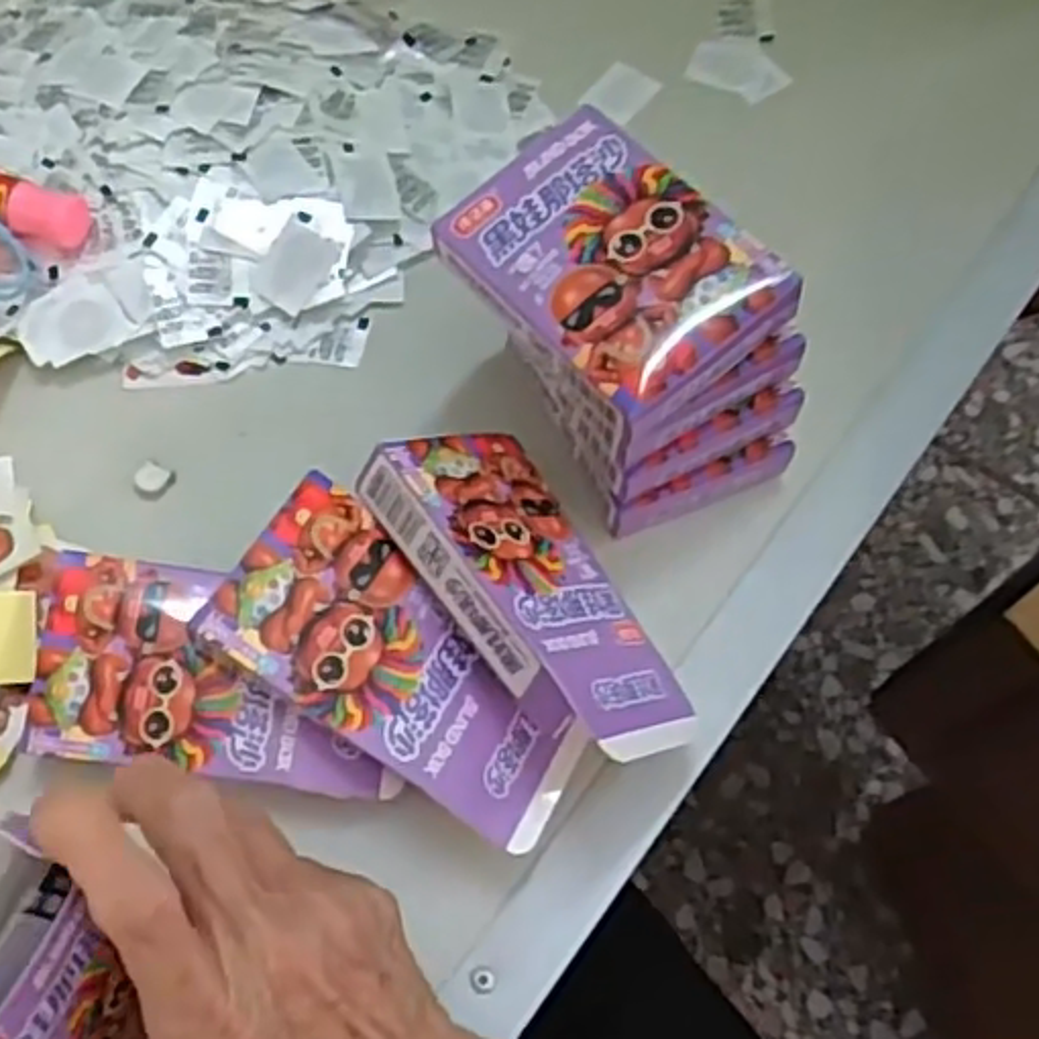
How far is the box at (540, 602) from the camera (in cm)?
35.1
